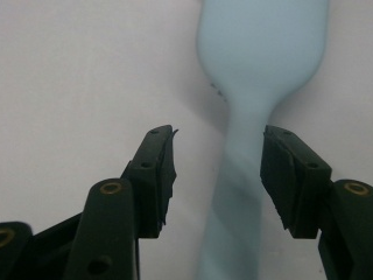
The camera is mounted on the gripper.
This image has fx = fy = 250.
Q: Distance of the spot at pixel (51,90) relative to the hairbrush near (260,57)? A rough figure will do.
A: Approx. 15 centimeters.
Q: Is the camera more than 41 centimeters away from the spot at pixel (64,34)? Return a boolean.
A: False
Q: what depth is the spot at pixel (51,90) at
A rough figure will do.
A: Approx. 19 centimeters.
Q: depth of the spot at pixel (255,156)
A rough figure will do.
A: Approx. 11 centimeters.
Q: Which sits closer to the camera, the hairbrush near (260,57) or the spot at pixel (97,76), in this frame?
A: The hairbrush near (260,57).
